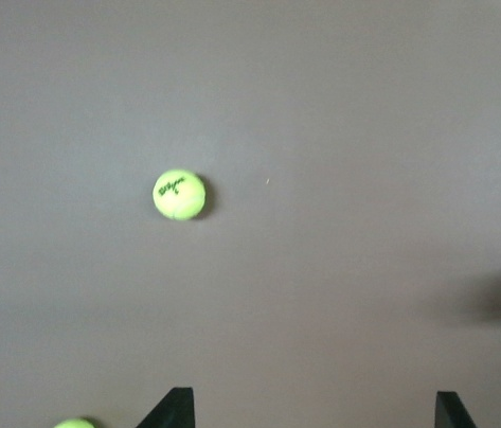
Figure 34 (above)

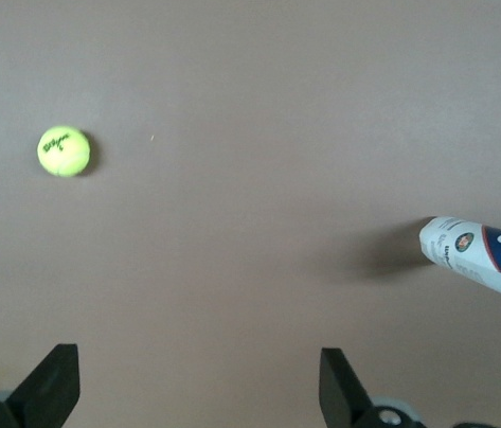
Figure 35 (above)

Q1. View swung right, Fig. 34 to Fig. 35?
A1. Yes.

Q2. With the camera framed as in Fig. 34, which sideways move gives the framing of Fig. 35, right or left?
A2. Right.

